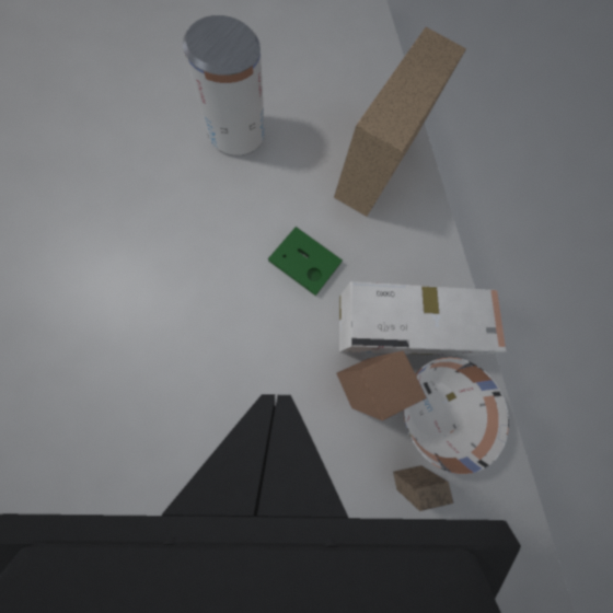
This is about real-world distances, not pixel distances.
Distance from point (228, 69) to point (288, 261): 18.9 cm
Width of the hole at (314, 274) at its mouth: 1.7 cm
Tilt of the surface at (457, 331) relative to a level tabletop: 0°
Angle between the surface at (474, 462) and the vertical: 22°
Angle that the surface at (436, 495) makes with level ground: 0°
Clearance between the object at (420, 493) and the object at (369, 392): 7.4 cm
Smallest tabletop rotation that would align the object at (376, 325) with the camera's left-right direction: 1°
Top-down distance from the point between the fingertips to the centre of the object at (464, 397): 17.4 cm
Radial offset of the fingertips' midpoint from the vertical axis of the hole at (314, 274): 13.4 cm
